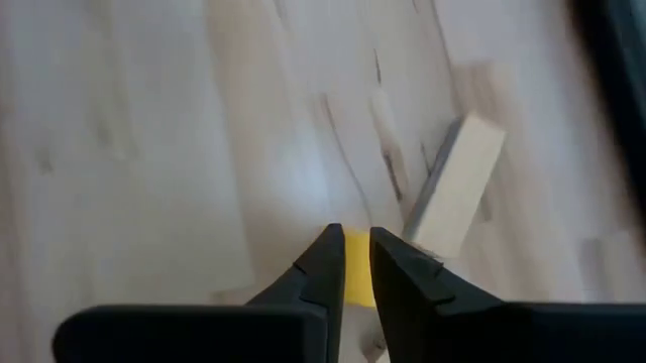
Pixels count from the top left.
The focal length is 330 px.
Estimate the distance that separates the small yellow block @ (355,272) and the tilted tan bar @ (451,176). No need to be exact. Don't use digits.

three inches

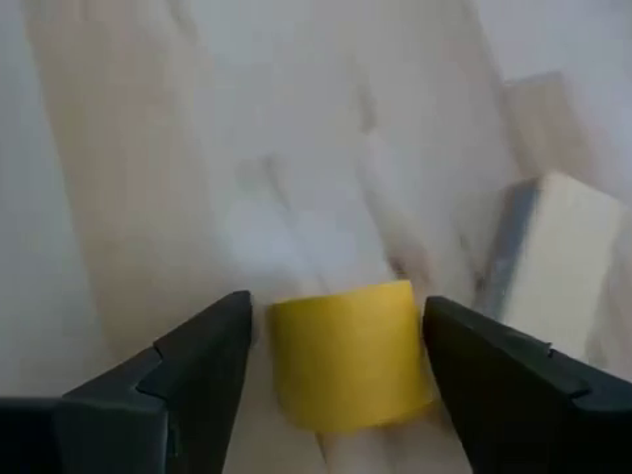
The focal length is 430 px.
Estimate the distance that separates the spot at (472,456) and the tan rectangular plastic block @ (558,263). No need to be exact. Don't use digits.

two inches

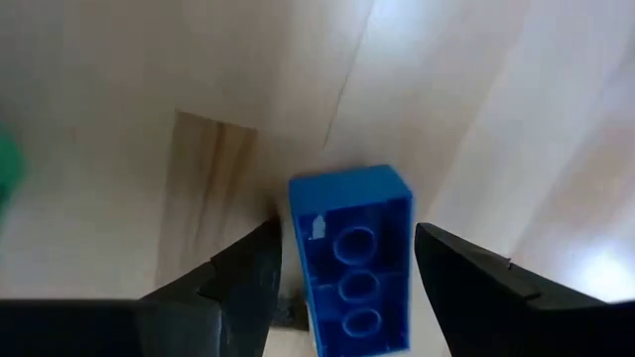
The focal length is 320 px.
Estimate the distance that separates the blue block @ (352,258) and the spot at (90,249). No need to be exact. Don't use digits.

three inches

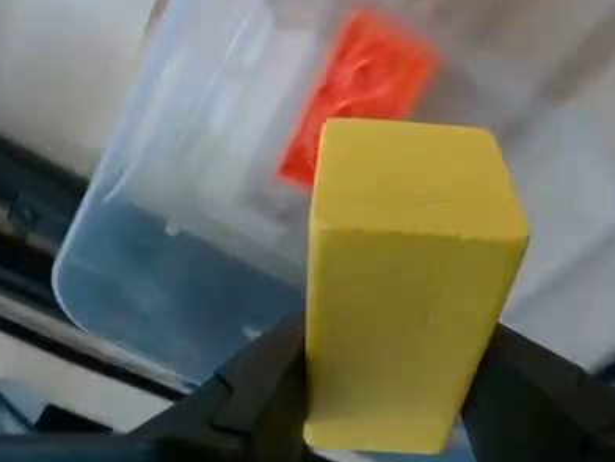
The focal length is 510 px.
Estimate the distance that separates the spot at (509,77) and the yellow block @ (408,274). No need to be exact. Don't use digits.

six inches

